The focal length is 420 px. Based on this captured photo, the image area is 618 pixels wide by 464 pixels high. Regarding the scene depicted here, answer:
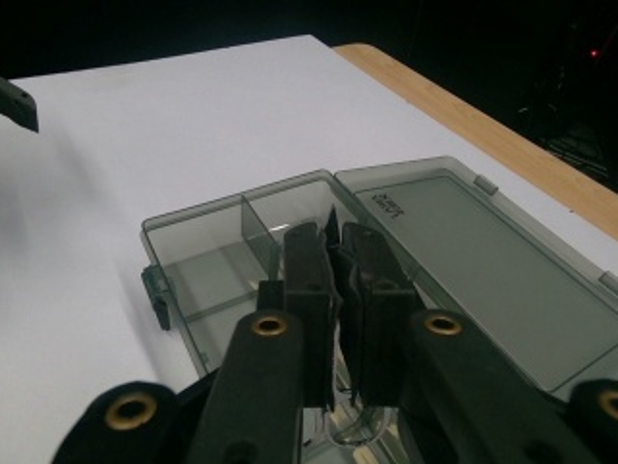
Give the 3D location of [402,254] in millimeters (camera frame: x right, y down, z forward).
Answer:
(56, 13, 252)

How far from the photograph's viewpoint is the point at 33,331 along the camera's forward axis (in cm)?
22.8

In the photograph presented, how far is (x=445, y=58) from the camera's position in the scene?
5.093ft

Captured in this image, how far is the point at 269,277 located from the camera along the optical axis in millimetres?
268

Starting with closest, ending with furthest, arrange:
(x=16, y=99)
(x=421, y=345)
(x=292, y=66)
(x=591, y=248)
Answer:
1. (x=421, y=345)
2. (x=16, y=99)
3. (x=591, y=248)
4. (x=292, y=66)

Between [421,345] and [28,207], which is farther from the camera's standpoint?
[28,207]

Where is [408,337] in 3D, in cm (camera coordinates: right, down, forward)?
(1.7, 1.8, 7.2)

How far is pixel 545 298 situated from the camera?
28.2cm

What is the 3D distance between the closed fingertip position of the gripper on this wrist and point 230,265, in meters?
0.174

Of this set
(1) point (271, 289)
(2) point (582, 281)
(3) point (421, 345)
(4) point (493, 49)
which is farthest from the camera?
(4) point (493, 49)

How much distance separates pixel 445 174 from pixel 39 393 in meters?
0.324

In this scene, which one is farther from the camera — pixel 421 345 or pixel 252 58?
pixel 252 58

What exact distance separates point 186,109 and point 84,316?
24.4cm

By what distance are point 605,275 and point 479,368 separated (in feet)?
0.959

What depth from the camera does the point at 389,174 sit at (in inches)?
13.37

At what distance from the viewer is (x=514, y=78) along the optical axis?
143.0 centimetres

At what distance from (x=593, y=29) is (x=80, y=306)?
1.966m

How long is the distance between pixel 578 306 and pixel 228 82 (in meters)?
0.385

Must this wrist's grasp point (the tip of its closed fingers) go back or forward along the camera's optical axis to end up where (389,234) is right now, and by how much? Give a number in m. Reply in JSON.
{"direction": "forward", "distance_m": 0.150}

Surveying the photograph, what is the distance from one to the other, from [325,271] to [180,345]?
6.83 inches

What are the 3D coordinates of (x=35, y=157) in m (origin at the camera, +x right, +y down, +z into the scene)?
(-0.225, -0.061, 0.334)

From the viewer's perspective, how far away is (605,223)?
1.241 ft

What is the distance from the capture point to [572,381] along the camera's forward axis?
0.747 ft

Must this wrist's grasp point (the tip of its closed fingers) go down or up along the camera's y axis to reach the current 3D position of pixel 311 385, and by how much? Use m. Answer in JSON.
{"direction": "down", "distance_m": 0.021}

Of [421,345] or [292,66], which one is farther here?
[292,66]

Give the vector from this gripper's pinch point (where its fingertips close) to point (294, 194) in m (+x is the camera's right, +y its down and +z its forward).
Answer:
(-0.015, -0.034, 0.177)

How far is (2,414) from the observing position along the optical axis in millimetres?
196
